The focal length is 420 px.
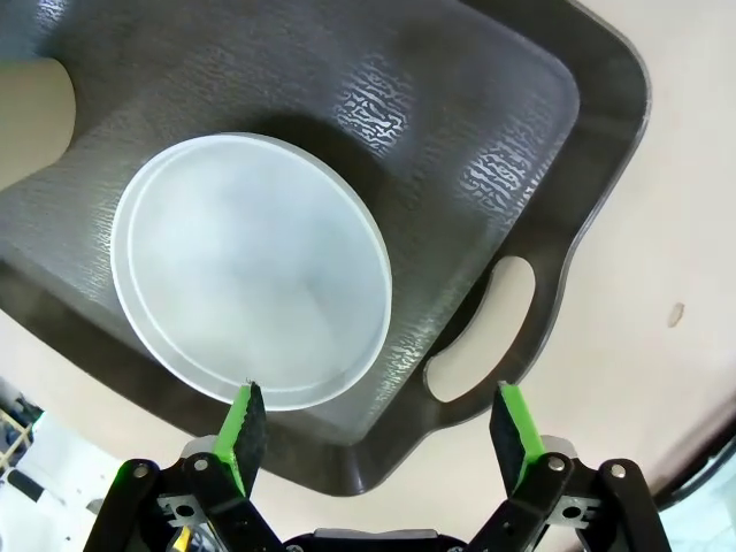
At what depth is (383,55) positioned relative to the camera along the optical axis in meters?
0.15

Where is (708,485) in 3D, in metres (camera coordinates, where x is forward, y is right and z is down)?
(0.244, 0.289, 0.174)

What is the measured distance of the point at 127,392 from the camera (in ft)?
0.75

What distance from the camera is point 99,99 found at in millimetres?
170

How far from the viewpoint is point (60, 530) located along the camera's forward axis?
0.34 meters

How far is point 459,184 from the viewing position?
0.17 meters

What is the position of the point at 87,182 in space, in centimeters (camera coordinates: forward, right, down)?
(19.2, -16.1, -5.8)

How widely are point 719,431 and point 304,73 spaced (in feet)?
1.19

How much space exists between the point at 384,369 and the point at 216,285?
0.324ft

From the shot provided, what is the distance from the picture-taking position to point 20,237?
21.6cm

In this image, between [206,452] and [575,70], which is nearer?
[206,452]

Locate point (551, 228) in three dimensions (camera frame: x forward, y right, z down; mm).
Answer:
(163, 74, -24)

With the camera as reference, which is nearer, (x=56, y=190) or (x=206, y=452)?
(x=206, y=452)

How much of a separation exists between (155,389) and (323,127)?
0.628 feet

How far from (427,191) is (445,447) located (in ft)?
0.54

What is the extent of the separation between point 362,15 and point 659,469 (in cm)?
35.5

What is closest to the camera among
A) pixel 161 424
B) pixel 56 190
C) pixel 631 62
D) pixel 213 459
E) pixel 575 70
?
pixel 213 459

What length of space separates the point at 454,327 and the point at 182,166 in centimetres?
14.4

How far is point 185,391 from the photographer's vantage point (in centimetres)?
24.3

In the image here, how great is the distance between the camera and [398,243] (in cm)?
19.0

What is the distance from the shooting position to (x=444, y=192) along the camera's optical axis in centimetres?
17.7

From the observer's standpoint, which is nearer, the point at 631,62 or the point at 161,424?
the point at 631,62

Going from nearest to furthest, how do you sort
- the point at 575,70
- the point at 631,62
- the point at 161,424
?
the point at 631,62
the point at 575,70
the point at 161,424
